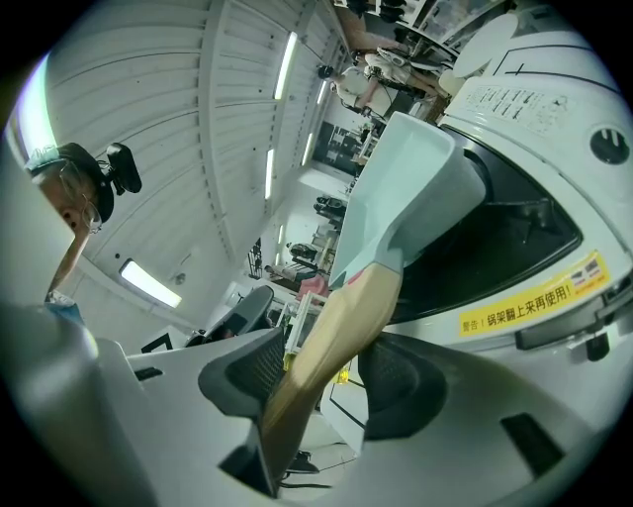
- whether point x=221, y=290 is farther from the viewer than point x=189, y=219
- yes
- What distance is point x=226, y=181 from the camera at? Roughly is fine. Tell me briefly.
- I'd estimate 2.5 m.
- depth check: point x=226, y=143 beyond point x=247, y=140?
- no
